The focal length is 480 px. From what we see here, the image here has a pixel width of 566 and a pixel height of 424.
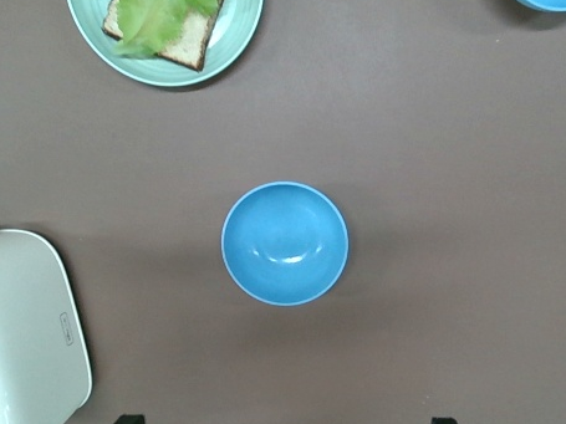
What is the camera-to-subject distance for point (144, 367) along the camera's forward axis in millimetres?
596

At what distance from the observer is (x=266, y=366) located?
0.586 m

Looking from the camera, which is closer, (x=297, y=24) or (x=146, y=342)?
(x=297, y=24)

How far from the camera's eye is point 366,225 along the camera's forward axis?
551 mm

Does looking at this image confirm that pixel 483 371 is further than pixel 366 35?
Yes

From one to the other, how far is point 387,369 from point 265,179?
0.276 metres

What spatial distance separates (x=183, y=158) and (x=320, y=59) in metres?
0.185

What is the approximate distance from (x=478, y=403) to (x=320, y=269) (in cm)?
27.4

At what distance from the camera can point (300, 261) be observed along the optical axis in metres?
0.551

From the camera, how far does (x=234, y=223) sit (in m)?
0.527

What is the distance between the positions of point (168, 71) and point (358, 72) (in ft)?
0.661

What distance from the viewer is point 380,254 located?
0.555 m

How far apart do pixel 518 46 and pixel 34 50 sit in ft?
1.698

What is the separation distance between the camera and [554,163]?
52.4 cm

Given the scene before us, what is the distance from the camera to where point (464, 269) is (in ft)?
1.805

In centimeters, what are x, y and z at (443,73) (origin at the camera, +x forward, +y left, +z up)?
(51.9, -17.4, 14.9)

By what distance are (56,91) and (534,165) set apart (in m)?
0.534

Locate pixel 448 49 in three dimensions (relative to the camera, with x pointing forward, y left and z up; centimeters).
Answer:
(51.5, -17.8, 17.4)

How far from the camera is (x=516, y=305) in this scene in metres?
0.552

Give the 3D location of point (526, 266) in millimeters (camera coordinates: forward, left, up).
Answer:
(544, -288, -64)

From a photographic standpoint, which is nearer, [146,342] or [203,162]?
[203,162]
